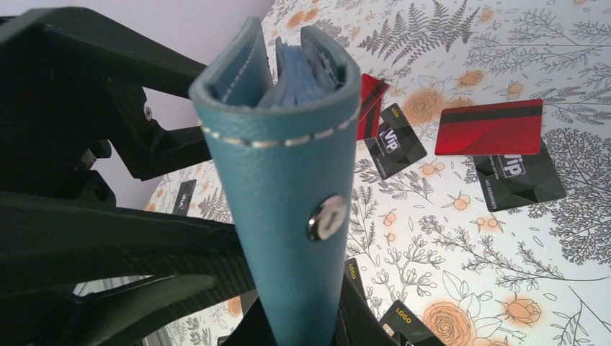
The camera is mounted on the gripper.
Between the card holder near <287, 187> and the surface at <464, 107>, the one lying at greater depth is the surface at <464, 107>.
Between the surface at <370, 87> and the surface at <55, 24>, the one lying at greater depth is the surface at <370, 87>.
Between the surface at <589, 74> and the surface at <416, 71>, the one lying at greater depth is the surface at <416, 71>.
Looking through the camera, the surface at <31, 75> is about 3.6 in away.
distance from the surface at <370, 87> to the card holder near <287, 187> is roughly 15.3 in
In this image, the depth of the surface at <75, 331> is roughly 3.2 in.
